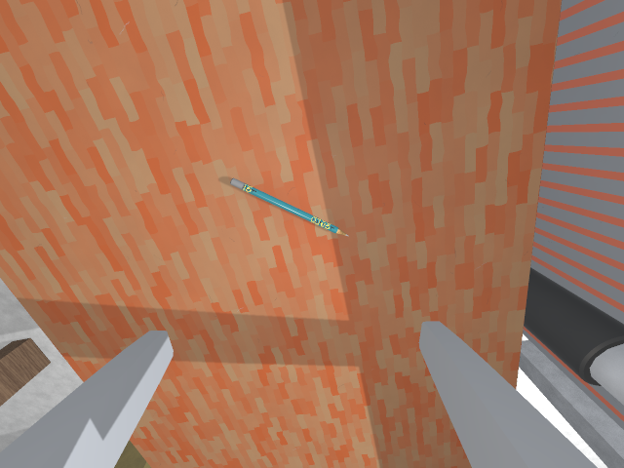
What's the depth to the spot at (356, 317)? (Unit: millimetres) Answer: around 322 mm
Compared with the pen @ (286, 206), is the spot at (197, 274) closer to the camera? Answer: nope
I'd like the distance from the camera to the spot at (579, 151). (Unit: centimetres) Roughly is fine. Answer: around 46 cm
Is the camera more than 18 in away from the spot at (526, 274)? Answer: nope
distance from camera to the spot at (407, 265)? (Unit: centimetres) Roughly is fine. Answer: around 29 cm
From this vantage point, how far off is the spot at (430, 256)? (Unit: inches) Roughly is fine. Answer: around 11 in
